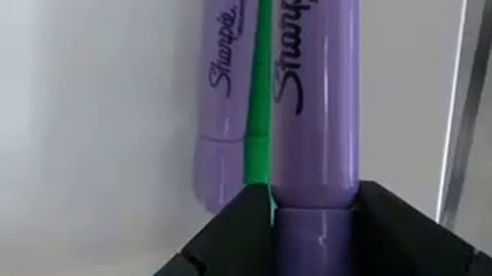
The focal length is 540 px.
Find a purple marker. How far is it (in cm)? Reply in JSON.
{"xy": [315, 35], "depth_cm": 9.7}
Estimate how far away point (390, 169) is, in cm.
18.1
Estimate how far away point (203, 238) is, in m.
0.08
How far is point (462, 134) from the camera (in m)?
1.58
